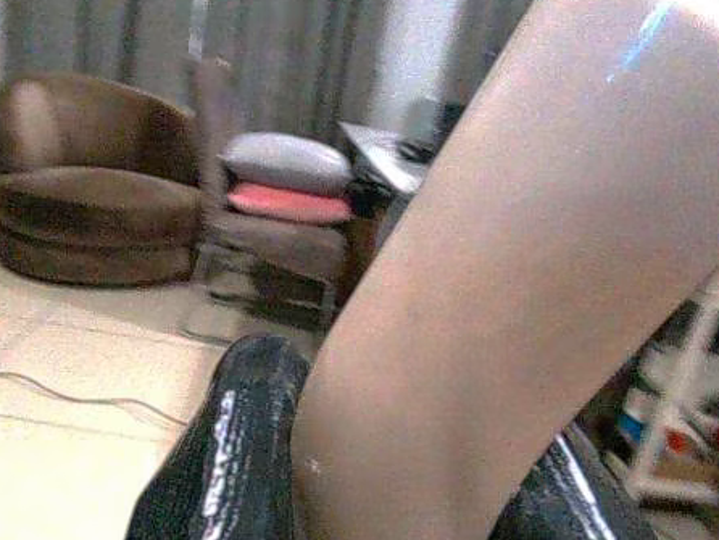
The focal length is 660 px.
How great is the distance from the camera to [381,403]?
6.1 centimetres

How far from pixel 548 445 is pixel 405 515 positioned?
0.65 inches

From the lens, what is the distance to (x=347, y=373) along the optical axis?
0.064 metres

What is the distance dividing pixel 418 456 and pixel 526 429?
1.0 cm

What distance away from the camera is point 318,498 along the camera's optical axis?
0.214ft

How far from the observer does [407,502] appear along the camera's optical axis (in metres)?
0.061

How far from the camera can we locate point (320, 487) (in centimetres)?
6.5

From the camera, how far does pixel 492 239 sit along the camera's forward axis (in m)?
0.059

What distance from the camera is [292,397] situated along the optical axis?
0.073 meters

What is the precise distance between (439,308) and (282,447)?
0.021 m

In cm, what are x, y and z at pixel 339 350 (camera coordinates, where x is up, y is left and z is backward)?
(-0.8, 0.2, -6.6)

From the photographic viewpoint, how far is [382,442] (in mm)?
61

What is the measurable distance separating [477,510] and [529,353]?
1.6 centimetres

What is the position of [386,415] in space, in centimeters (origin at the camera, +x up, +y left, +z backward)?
(-1.4, -0.2, -6.1)

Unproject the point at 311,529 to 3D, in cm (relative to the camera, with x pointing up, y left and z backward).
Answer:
(-2.7, 0.5, -6.6)

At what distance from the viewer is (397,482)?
6.1 cm
